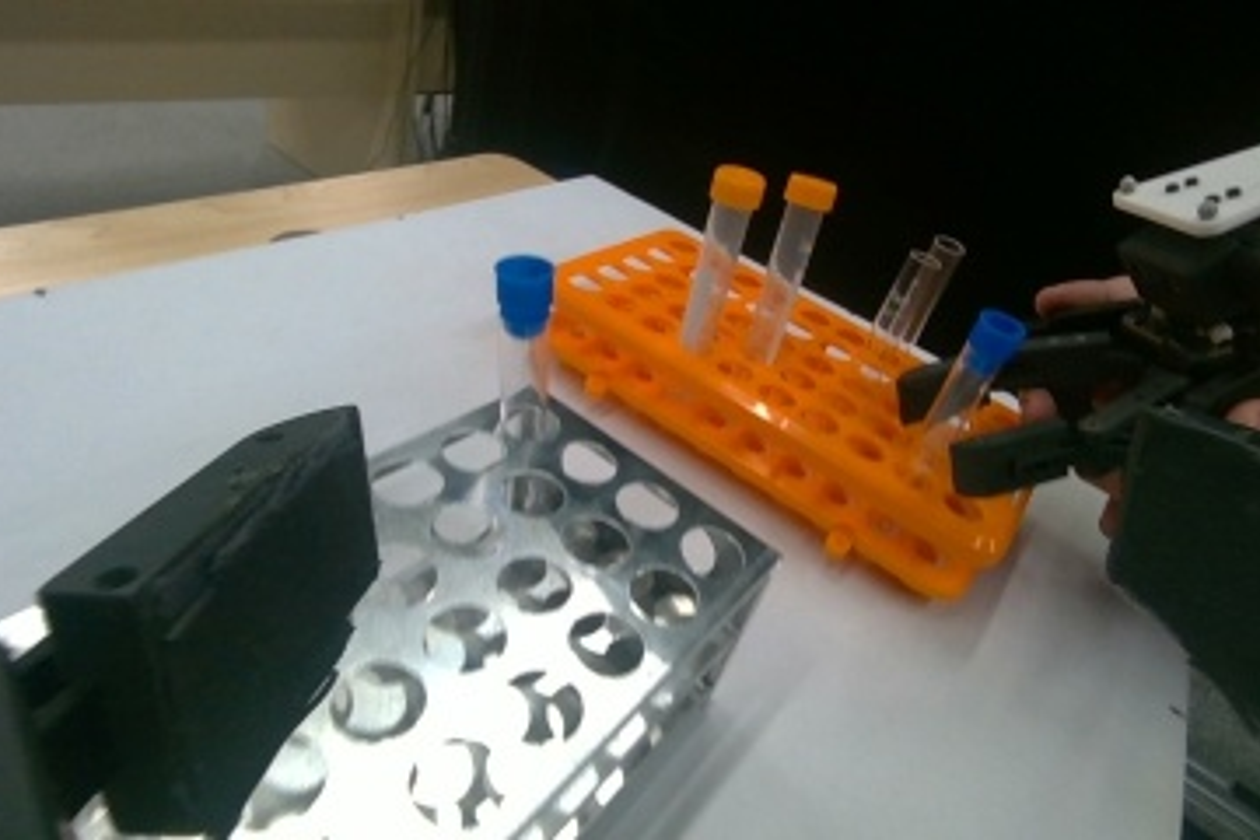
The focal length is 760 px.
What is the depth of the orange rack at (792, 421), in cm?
35.7
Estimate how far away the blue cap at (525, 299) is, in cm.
20.9
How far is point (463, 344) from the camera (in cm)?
39.4
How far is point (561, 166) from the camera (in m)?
1.506
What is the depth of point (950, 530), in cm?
29.5
